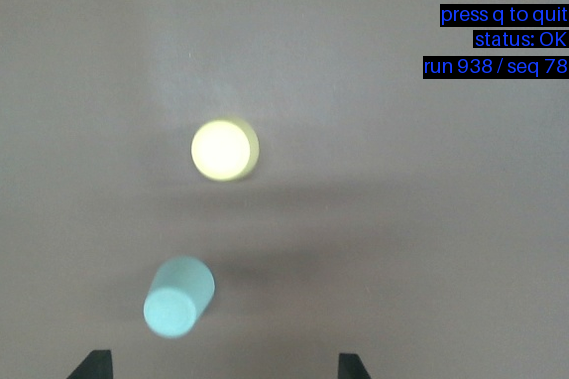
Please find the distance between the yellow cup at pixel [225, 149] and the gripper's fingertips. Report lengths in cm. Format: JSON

{"value_cm": 24.0}

